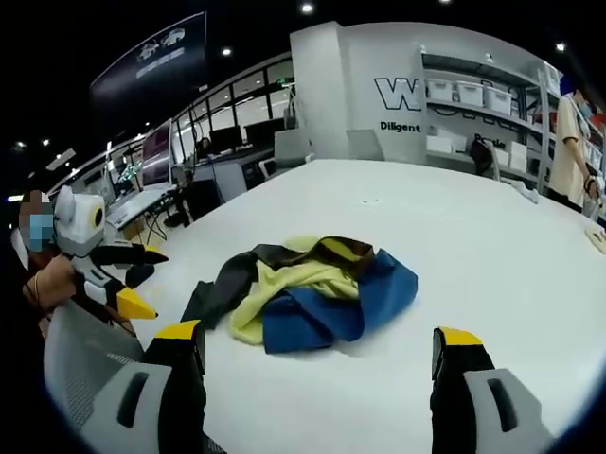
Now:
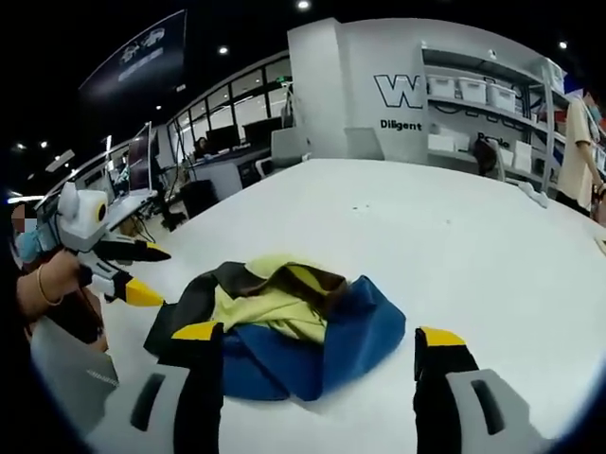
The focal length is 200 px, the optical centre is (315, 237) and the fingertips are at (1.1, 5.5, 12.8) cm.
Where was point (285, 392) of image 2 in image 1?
[330, 339]
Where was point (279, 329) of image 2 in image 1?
[320, 289]
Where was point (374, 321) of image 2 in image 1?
[394, 278]
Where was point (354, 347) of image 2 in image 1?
[382, 298]
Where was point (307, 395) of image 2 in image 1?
[350, 337]
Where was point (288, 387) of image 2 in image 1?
[334, 332]
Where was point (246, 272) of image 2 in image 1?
[283, 249]
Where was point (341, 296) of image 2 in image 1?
[369, 260]
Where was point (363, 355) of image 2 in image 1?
[389, 304]
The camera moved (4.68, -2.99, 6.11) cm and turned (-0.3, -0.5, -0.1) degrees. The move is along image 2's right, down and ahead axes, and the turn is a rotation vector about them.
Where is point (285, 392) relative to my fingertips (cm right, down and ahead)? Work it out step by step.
In image 1: (330, 339)
Lens distortion: too large to triangulate
Depth ≈ 14.3 cm
Right of the camera ≈ -2.8 cm
Down from the camera ≈ 14.6 cm
From the fingertips = (right, down, depth) − fingertips = (-2.8, 14.6, 14.3) − (1.1, 5.5, 12.8) = (-3.9, 9.1, 1.5) cm
Between the fingers? no
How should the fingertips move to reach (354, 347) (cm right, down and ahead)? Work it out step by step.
In image 1: (382, 298)
Lens distortion: too large to triangulate
Depth ≈ 15.7 cm
Right of the camera ≈ 3.5 cm
Down from the camera ≈ 9.9 cm
From the fingertips = (right, down, depth) − fingertips = (3.5, 9.9, 15.7) − (1.1, 5.5, 12.8) = (2.4, 4.4, 2.9) cm
Between the fingers? no
